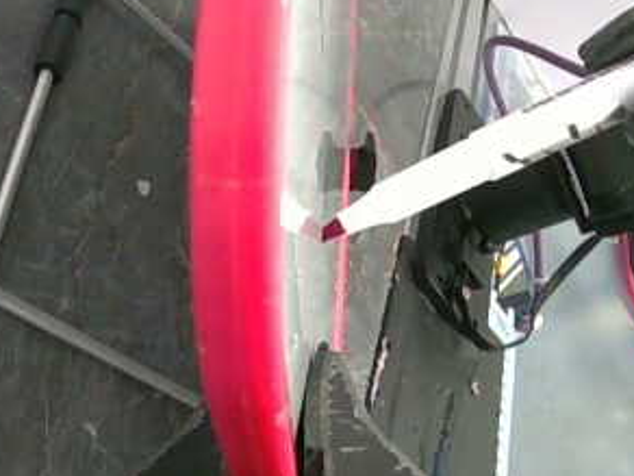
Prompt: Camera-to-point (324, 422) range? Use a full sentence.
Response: Point (324, 422) sits 10.7 centimeters from the camera.

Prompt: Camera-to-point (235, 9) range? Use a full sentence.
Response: Point (235, 9) sits 6.2 centimeters from the camera.

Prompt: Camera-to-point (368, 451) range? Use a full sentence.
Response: Point (368, 451) sits 9.7 centimeters from the camera.

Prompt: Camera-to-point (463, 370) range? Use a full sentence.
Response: Point (463, 370) sits 49.0 centimeters from the camera.

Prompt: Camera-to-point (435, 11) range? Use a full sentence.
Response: Point (435, 11) sits 66.5 centimeters from the camera.

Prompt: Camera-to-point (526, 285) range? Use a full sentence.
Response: Point (526, 285) sits 60.6 centimeters from the camera.

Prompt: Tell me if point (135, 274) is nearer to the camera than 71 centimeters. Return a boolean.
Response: True

